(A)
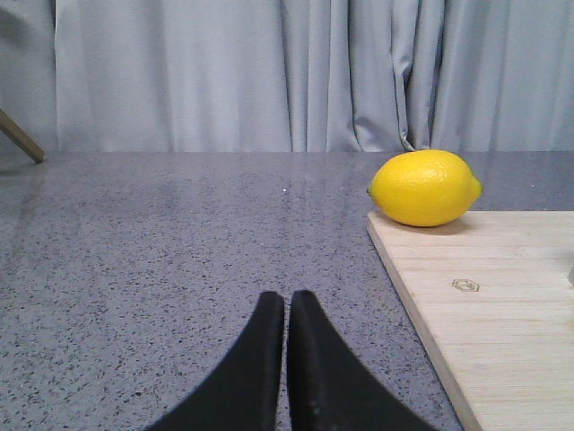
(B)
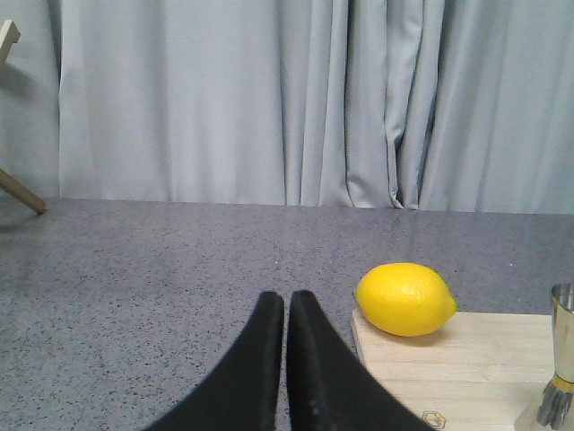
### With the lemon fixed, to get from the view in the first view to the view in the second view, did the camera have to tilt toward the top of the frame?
Yes.

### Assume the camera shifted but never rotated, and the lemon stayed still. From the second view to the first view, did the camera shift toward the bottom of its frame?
Yes.

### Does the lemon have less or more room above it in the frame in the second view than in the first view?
More.

